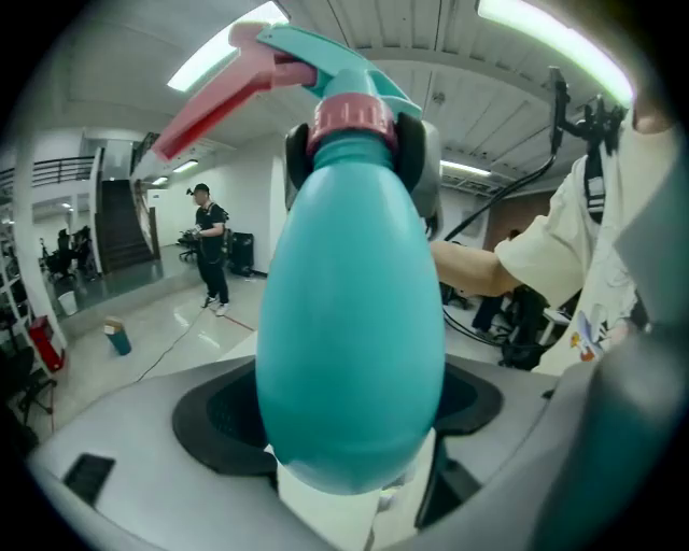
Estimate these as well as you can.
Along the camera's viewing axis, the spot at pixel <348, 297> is 54 millimeters out.
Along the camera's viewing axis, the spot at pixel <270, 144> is 2714 millimeters out.
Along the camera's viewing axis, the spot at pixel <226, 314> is 2171 millimeters out.
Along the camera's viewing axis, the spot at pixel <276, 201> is 3207 millimeters out.
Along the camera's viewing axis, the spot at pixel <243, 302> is 2533 millimeters out.
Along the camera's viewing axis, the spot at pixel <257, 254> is 3469 millimeters out.
